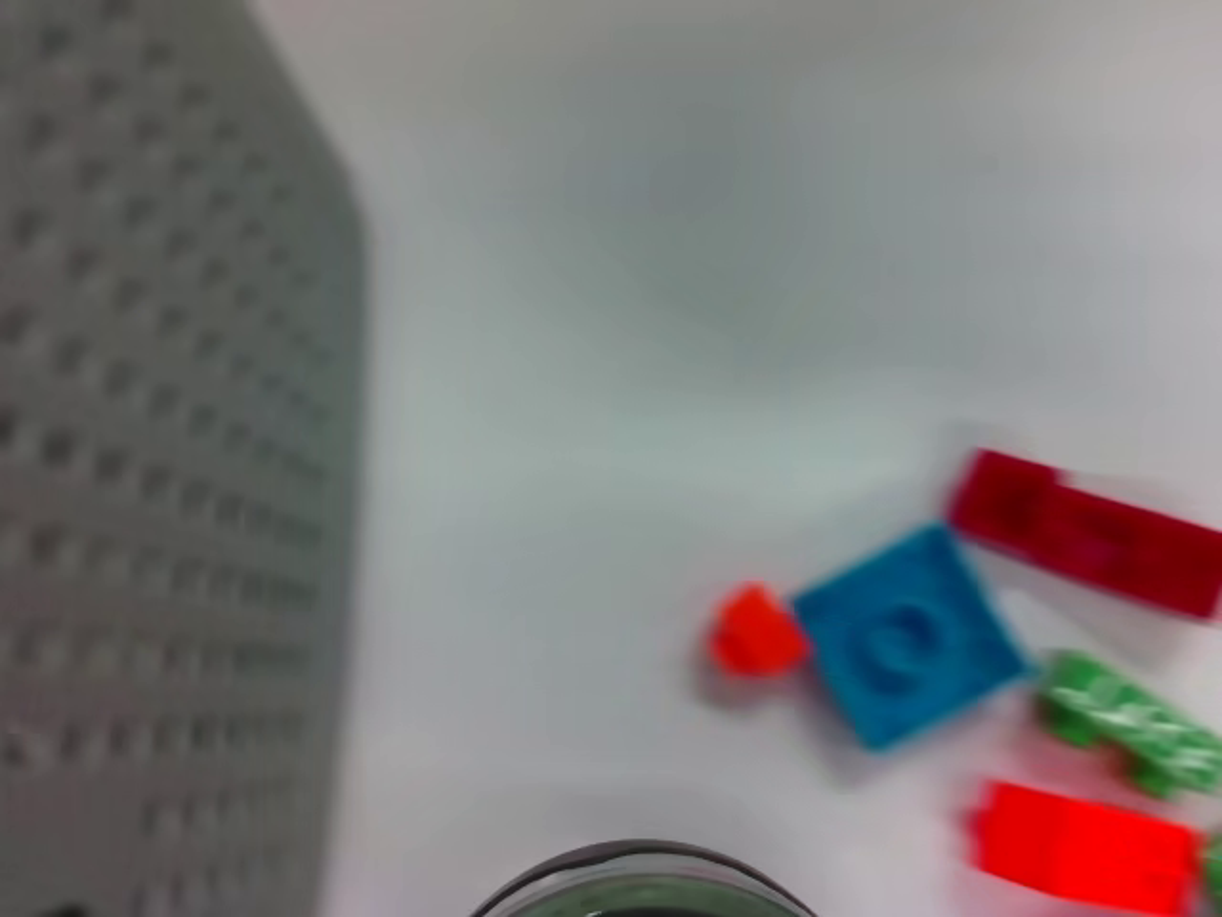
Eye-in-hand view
Given that the blue block at (905, 631) won't move, must the green block at (1089, 702) go left or right to reach it? Return JSON.
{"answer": "left"}
Tell me the move, in the camera's own directions (left/right, up/down, forward/back), that brings the blue block at (905, 631) to where the red block at (1058, 845) is. Answer in centimetres. Use signs: + is left and up and forward. Return JSON.
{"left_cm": -2.0, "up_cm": -3.2, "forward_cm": -1.7}
Against the green block at (1089, 702), is the red block at (1058, 845) down or up in the picture? Return JSON.
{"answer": "down"}
Quick one: the blue block at (905, 631) narrower than 7.5 cm? Return JSON.
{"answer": true}
